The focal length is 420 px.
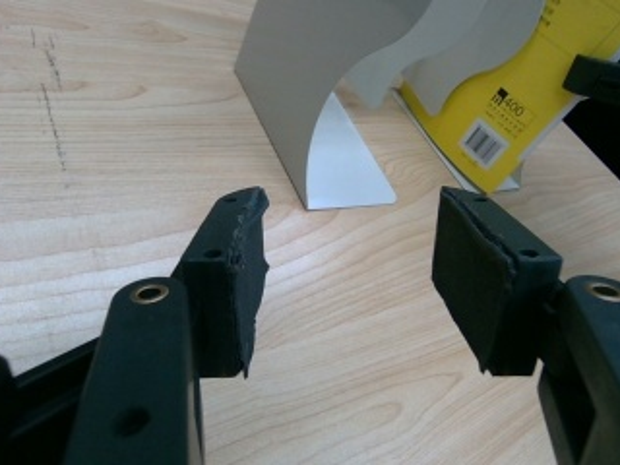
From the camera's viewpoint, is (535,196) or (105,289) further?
(535,196)

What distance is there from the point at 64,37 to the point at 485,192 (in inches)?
13.00

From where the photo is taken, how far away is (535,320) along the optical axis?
0.258ft

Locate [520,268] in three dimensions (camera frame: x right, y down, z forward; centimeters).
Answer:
(3.8, 0.6, 7.4)

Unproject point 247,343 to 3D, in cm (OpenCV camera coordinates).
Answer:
(-1.3, 2.4, 8.9)

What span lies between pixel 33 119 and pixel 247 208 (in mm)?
178

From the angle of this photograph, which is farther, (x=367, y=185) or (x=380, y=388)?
(x=367, y=185)

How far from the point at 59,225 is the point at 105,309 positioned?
0.149 ft

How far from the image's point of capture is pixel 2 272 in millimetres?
168

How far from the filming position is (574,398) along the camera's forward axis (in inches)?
2.73

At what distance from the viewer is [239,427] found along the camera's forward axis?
0.170 m

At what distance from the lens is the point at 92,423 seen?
0.050 metres

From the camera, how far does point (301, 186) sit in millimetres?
260

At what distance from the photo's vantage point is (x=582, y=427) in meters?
0.065

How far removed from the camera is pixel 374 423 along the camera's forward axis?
195 mm

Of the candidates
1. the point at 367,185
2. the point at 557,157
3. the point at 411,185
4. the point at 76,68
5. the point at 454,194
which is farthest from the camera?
the point at 557,157

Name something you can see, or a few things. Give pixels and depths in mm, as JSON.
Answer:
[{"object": "barcode", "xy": [483, 144], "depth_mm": 352}, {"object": "curved bookend plate", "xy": [299, 88], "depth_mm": 249}]

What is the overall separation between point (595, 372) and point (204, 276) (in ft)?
0.213
